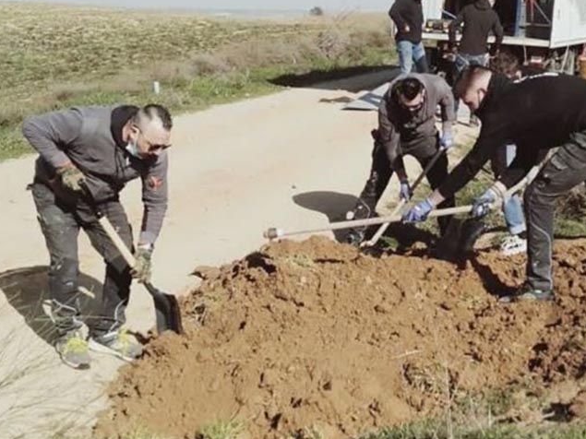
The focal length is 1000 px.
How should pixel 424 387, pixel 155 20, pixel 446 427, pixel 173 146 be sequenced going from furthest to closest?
pixel 155 20, pixel 173 146, pixel 424 387, pixel 446 427

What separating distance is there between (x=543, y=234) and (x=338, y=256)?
5.20 feet

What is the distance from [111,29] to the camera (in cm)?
4386

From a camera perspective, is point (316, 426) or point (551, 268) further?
point (551, 268)

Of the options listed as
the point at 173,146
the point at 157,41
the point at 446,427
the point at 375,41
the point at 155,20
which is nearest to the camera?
the point at 446,427

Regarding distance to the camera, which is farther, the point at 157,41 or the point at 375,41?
the point at 157,41

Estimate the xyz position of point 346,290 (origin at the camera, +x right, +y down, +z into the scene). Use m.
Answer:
(0.35, 0.47, 6.56)

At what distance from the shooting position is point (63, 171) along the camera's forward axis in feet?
19.0

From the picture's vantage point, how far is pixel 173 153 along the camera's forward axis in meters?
12.3

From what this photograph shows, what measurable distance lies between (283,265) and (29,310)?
1769 millimetres

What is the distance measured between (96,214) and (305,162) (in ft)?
18.8

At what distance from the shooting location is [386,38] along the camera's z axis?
28.2 metres

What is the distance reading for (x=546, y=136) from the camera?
6.51 meters

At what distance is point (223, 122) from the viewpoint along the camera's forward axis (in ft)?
47.6

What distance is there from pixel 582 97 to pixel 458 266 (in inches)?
58.5

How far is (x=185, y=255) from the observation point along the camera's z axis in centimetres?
832

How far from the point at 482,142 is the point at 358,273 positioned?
1242 mm

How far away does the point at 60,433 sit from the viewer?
15.4ft

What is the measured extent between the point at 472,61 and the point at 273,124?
296cm

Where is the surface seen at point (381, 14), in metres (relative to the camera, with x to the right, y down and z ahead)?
(3.44, -7.98, 38.56)

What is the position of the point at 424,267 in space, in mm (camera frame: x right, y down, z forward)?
(926, 340, 6954)

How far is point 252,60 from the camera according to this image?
2383 cm

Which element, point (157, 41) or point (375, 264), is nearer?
point (375, 264)
